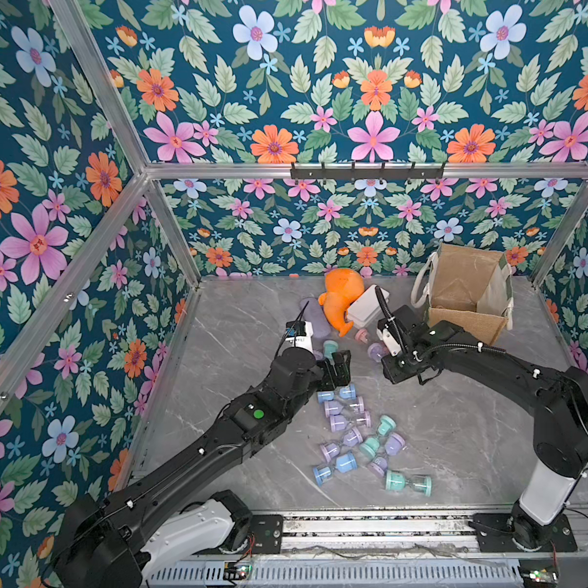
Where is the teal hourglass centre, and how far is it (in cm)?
(387, 424), 88.3 cm
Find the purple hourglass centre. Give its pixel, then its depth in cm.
(330, 450), 83.2 cm
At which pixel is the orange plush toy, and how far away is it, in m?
(343, 286), 1.103 m
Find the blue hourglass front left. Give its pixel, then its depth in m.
(316, 469), 0.809 m
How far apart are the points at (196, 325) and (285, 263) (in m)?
0.348
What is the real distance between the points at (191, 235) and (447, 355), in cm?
90.6
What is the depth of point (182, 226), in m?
1.106
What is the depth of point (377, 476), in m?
0.812
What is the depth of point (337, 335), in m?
1.070
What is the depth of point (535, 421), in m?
0.486
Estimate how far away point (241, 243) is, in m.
1.155
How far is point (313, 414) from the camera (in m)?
0.926
